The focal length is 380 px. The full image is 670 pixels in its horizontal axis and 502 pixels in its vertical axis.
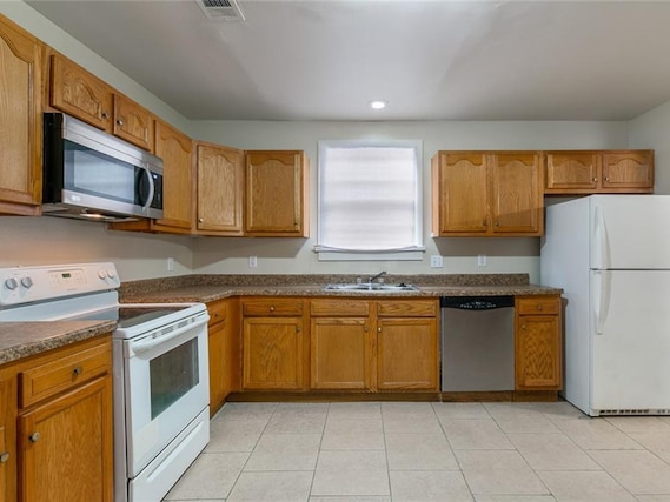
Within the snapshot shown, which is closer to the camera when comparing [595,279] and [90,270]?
[90,270]

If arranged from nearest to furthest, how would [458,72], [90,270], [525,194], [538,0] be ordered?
[538,0]
[90,270]
[458,72]
[525,194]

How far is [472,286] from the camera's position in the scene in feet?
11.3

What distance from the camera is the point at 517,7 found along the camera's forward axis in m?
1.92

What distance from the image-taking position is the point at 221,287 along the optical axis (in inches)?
133

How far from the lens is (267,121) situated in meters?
3.66

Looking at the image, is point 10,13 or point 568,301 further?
point 568,301

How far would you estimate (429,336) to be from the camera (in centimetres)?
301

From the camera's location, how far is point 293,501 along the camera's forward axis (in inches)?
73.1

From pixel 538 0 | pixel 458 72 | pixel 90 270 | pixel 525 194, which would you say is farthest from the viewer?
pixel 525 194

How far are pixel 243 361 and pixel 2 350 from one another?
6.60 ft

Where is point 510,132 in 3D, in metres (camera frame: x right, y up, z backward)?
(1.67, 1.13, -3.62)

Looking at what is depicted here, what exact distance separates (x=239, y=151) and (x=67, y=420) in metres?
2.44

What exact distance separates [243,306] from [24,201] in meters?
1.71

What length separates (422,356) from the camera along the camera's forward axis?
300 cm

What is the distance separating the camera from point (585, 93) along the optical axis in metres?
2.96

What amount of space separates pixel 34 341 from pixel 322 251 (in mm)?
2549

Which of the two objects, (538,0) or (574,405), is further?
(574,405)

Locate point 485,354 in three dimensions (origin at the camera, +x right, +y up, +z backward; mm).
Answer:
(1182, -810, -2980)

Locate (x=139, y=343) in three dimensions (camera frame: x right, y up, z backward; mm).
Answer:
(-852, -406, -1688)

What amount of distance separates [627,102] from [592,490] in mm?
2957

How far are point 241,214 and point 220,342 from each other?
1115mm

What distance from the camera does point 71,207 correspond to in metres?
1.79
